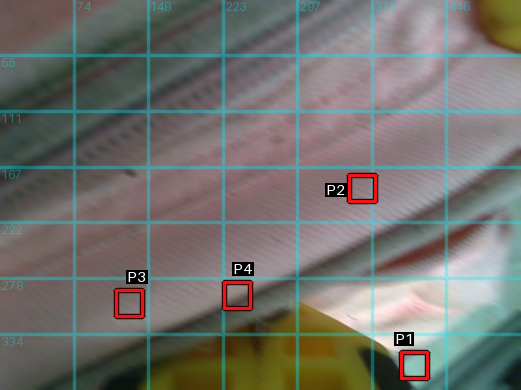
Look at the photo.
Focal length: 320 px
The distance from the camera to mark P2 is 63 mm.
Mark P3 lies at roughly 62 mm from the camera.
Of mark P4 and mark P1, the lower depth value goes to mark P4.
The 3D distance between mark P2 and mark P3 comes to 51 mm.
